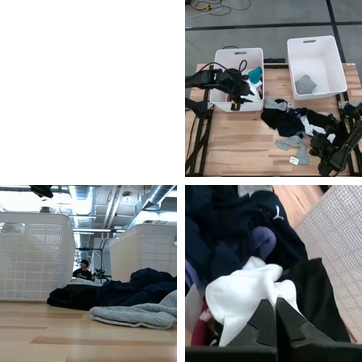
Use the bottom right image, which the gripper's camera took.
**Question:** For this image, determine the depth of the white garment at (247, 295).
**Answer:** 12.1 cm

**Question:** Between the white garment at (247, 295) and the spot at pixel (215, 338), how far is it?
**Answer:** 7.4 cm

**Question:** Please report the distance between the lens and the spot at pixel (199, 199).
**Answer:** 19.5 cm

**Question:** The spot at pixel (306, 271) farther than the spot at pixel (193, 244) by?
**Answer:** 3.7 cm

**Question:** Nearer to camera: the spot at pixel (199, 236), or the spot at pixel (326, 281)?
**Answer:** the spot at pixel (199, 236)

